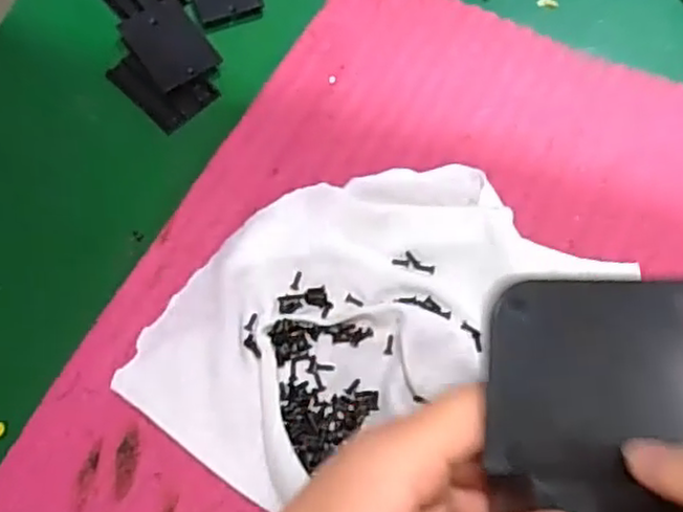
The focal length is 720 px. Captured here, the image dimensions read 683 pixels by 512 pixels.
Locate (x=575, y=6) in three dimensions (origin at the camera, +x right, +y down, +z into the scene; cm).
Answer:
(12.8, -13.6, 39.2)

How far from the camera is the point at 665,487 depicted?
0.661 feet

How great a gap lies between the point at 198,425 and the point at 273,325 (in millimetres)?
51

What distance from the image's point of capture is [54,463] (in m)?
0.30

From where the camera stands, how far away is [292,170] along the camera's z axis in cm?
34.3

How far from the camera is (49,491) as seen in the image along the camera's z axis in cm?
29.2

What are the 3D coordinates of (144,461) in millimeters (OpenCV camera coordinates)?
(-81, 84, 296)

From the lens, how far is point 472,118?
357 mm

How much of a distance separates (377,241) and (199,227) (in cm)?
8.3

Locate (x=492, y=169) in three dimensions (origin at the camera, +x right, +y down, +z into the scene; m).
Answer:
(0.072, -0.041, 0.342)

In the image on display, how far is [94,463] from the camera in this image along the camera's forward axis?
29.5 centimetres

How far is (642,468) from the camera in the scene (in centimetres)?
21.0

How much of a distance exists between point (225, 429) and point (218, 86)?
0.18 metres

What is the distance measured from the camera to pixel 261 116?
13.99 inches

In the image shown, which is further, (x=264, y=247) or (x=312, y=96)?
(x=312, y=96)

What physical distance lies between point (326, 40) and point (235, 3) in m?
0.06

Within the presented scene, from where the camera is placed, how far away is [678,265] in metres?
0.32

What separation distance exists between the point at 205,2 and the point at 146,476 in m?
0.25

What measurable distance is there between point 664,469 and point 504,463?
1.74 inches

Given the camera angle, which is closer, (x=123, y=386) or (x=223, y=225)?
(x=123, y=386)

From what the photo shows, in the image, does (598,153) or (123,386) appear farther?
(598,153)
